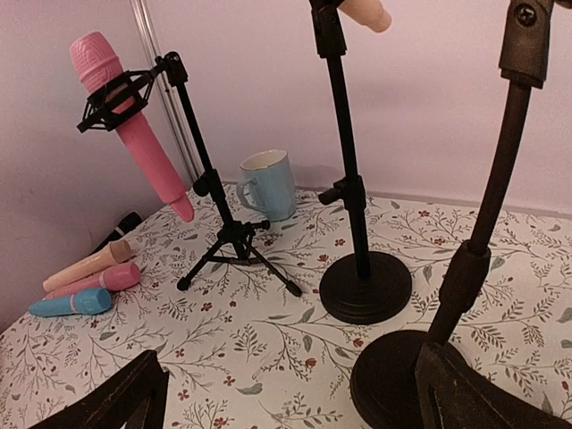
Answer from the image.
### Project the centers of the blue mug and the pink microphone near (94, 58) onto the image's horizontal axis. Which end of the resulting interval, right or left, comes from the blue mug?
Right.

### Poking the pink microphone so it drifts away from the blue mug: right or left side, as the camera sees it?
Right.

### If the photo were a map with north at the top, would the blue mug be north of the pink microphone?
No.

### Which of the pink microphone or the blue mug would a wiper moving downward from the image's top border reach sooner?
The pink microphone.

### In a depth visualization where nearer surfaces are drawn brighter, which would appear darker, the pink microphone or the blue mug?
The blue mug.

